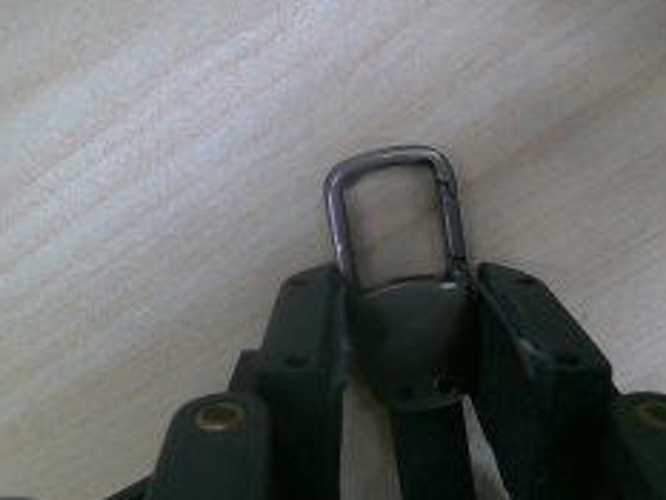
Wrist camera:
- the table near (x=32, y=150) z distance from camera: 10.5 cm
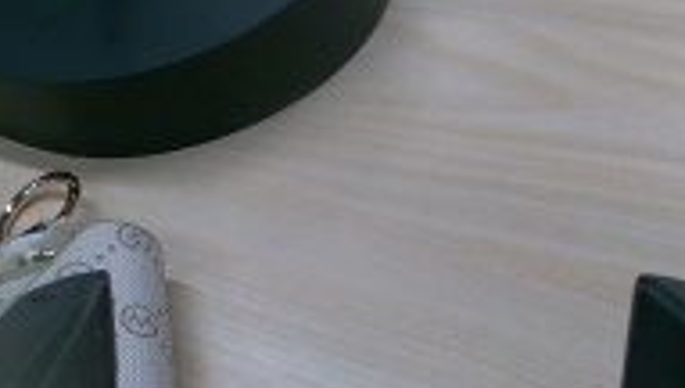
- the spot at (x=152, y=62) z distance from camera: 25.1 cm
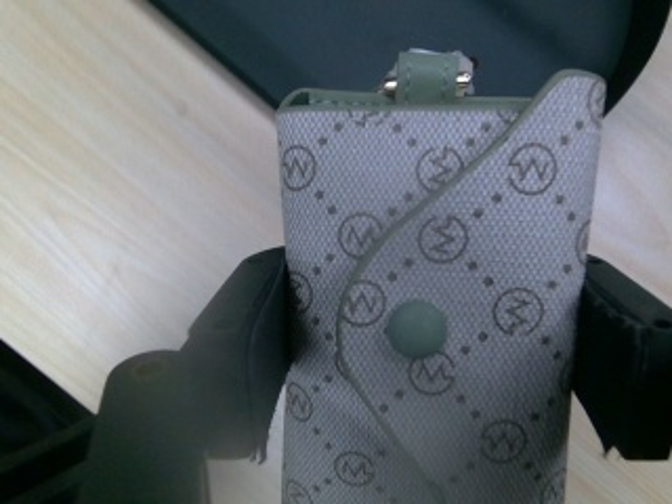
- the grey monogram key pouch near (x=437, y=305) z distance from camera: 7.7 cm
